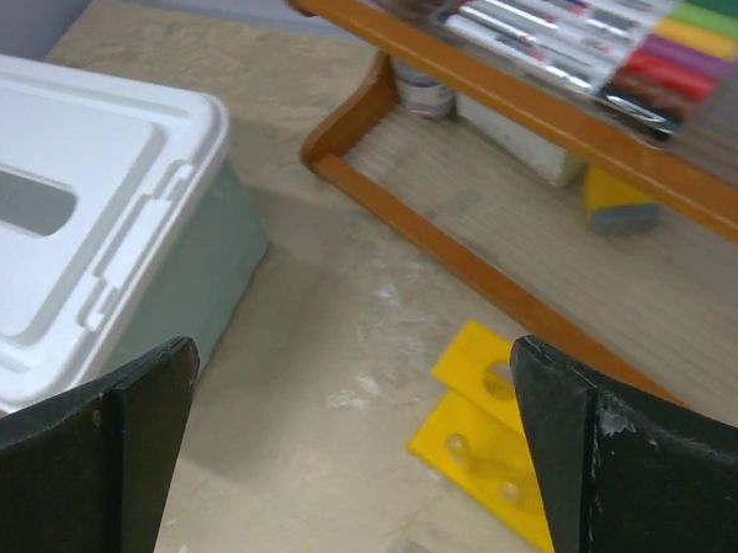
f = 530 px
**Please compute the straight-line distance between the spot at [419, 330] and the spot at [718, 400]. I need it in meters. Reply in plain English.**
Close to 0.198 m.

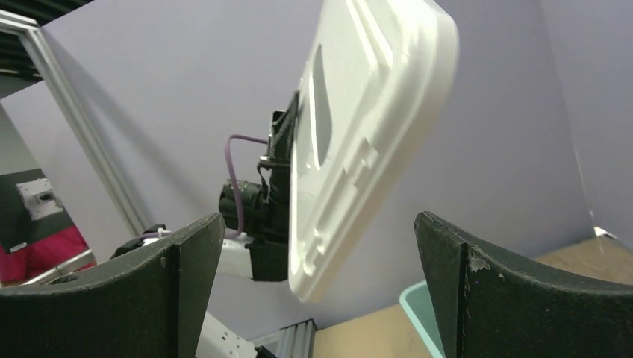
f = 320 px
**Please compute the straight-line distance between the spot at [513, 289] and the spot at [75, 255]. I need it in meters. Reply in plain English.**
Close to 1.406 m.

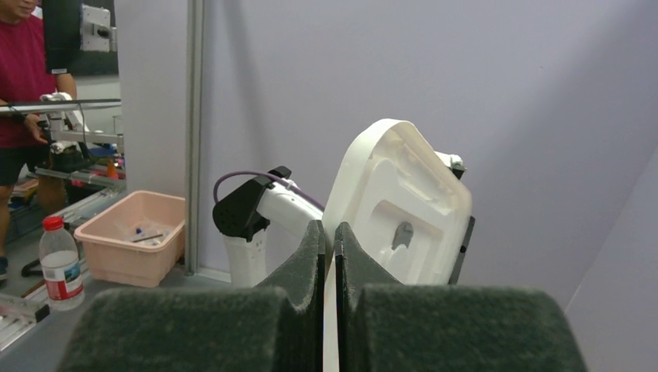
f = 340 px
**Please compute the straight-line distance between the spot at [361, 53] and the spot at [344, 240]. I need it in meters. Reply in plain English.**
Close to 0.679 m.

